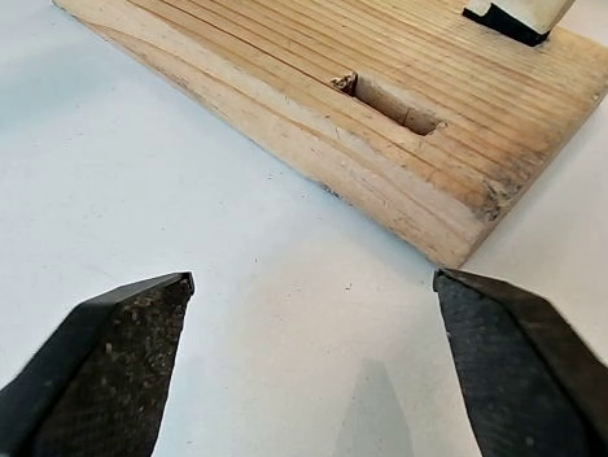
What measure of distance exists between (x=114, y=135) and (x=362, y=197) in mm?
109

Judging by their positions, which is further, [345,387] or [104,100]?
[104,100]

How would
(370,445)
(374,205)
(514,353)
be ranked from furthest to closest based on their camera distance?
(374,205) > (370,445) > (514,353)

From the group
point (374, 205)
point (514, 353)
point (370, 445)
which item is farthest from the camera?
point (374, 205)

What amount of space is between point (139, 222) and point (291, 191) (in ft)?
0.19

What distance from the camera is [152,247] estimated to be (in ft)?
0.44

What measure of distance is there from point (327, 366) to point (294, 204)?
6.4cm

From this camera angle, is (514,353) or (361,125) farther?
(361,125)

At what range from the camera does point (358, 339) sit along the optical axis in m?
0.12

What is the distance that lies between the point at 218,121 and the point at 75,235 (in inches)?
3.15

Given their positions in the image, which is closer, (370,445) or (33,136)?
(370,445)

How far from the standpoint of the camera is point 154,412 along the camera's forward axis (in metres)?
0.08

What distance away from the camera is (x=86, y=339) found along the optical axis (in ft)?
0.20

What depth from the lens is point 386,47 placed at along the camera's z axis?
0.17m

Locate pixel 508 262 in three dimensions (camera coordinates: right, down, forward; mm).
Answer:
(72, 12, 139)

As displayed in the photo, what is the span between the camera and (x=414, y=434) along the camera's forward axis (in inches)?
4.07

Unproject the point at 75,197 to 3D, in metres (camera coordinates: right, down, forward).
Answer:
(-0.084, -0.011, 0.145)

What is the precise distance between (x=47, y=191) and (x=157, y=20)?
8.4 cm

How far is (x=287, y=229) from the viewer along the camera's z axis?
144 millimetres

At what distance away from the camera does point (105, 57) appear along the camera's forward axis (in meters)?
0.21

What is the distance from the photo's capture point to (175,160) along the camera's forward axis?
0.16 meters

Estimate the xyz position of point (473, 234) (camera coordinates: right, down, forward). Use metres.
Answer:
(0.051, 0.002, 0.119)

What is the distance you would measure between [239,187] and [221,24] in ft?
0.23
